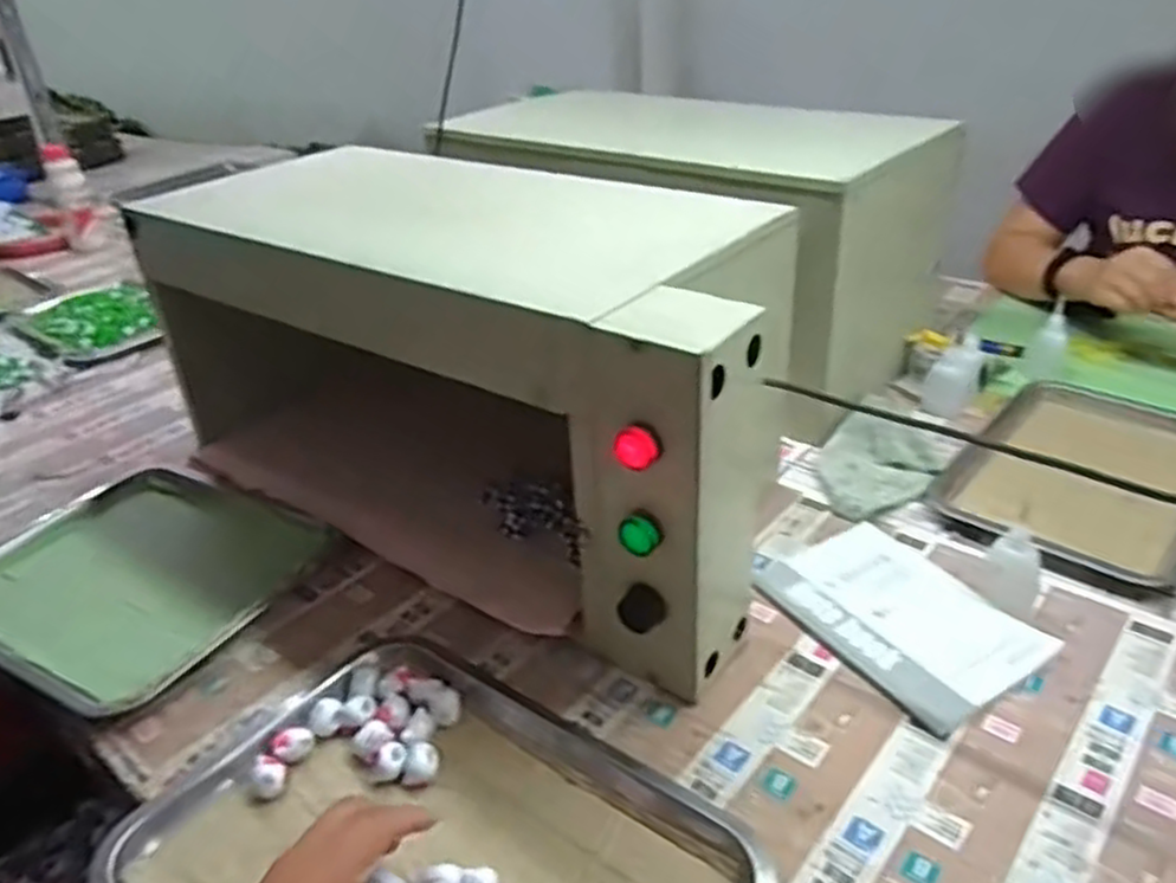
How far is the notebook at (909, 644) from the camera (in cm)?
70.0
